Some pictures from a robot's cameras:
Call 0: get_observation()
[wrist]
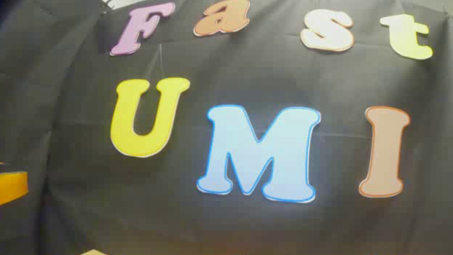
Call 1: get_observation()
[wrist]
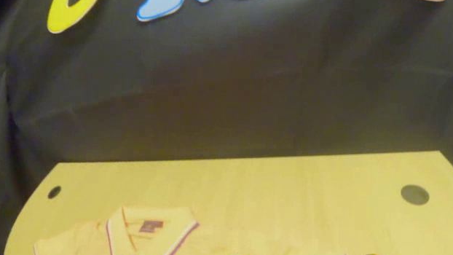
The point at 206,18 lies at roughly 43.0 centimeters from the camera.
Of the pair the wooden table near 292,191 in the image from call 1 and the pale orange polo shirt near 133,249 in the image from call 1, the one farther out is the wooden table.
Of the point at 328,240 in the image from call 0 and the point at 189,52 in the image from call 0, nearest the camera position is the point at 328,240 in the image from call 0.
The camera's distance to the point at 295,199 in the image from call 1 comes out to 36.1 centimeters.
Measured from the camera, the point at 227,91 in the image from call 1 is 47.7 centimeters away.
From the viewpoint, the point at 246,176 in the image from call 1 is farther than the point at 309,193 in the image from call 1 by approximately 8.5 centimeters.
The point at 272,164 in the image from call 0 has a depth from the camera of 71.0 centimeters.
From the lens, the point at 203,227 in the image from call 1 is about 34.2 centimeters away.
